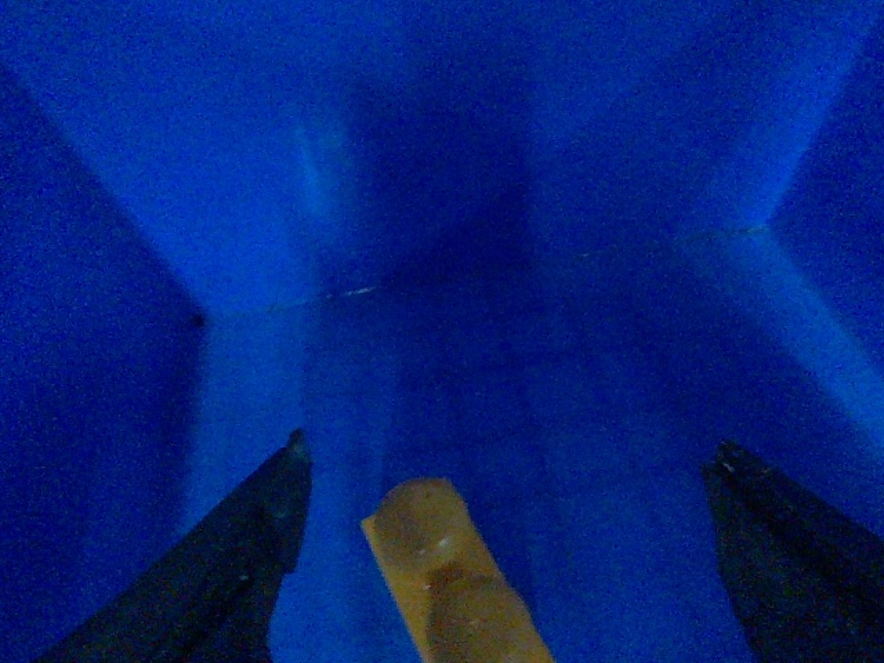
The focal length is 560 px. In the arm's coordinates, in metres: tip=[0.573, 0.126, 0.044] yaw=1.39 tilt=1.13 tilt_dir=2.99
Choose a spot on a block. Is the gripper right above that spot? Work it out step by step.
Block: pixel (449, 582)
Spot straight below the gripper: (507, 561)
Error right in the image ≈ -0.017 m
Error up in the image ≈ -0.007 m
Image right, in the arm's axes = (cos(yaw), sin(yaw)) = (cos(1.39), sin(1.39)) = (0.180, 0.984)
Image up, in the arm's axes = (-sin(yaw), cos(yaw)) = (-0.984, 0.180)
Move = error right × image right + error up × image up = -0.017 × (0.180, 0.984) + (-0.007) × (-0.984, 0.180) = (0.004, -0.018) m
Target = tip + move = (0.573, 0.126) + (0.004, -0.018) = (0.577, 0.108) m
Length of the move = √(0.004² + (-0.018)²) = 0.018 m
Lined up (within 0.02 m)? 0.018 < 0.02, so yes
